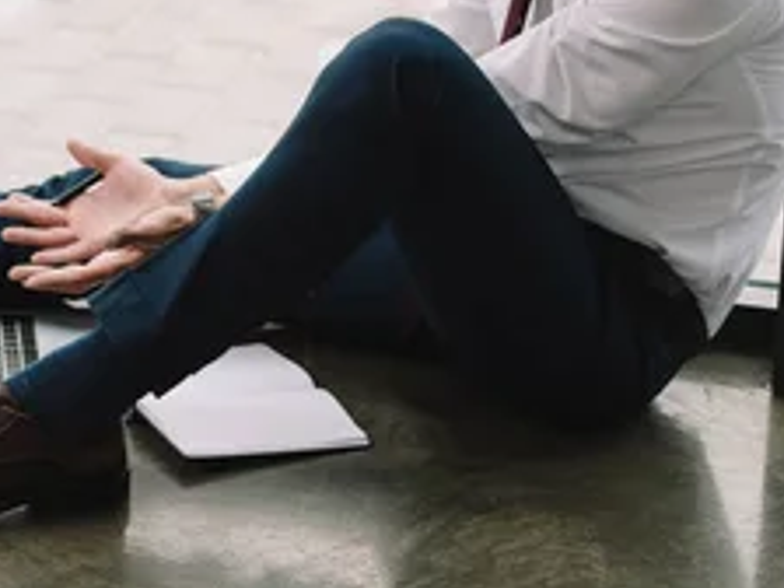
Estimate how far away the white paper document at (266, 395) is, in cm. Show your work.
Opposite edges: (136, 414), (336, 398)
True size: about 26.4 cm
Size in pixels = sqrt((336 - 136)^2 + (414 - 398)^2) = 201 px
Focal length: about 3200 px
Distance from the camera = focal length * true size / size in pixels = 3200 * 26.4 / 201 = 420.3 cm
